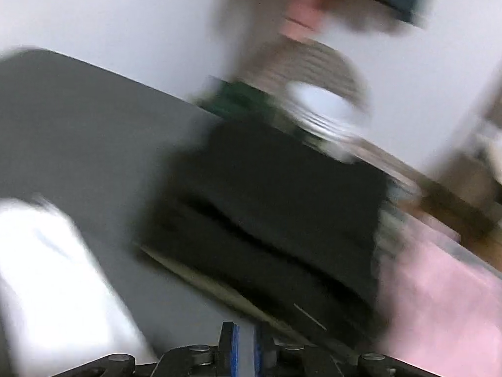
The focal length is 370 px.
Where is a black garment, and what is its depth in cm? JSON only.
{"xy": [260, 213], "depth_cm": 26.1}
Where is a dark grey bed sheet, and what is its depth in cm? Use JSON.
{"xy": [51, 126], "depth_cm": 33.7}
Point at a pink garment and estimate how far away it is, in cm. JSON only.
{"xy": [448, 308], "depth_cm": 26.8}
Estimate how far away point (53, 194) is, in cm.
28.1
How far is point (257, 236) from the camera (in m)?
0.25
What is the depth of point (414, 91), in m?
1.33
